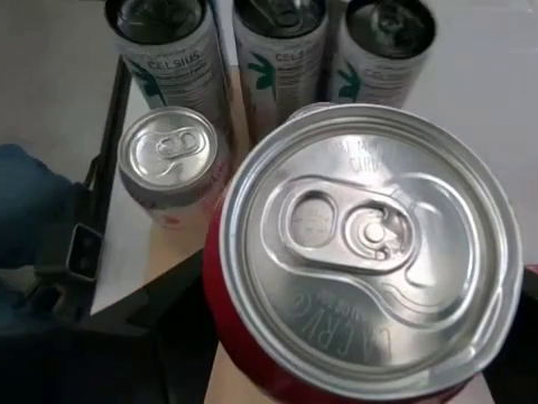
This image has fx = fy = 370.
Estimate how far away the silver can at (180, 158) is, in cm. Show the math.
Physical span ≈ 6.0 cm
Edge pixels: (137, 203), (213, 126)
Span in pixels = √((213 - 137)² + (203 - 126)²) = 108 px
Distance from the camera = focal length × physical span / span in pixels = 370 × 6.0 / 108 = 20.6 cm
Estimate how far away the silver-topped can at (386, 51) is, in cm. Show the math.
Physical span ≈ 5.2 cm
Edge pixels: (336, 48), (428, 55)
Span in pixels = √((428 - 336)² + (55 - 48)²) = 92 px
Distance from the camera = focal length × physical span / span in pixels = 370 × 5.2 / 92 = 20.9 cm
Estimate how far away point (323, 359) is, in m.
0.062
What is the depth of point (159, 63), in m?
0.199
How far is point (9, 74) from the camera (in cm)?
125.4
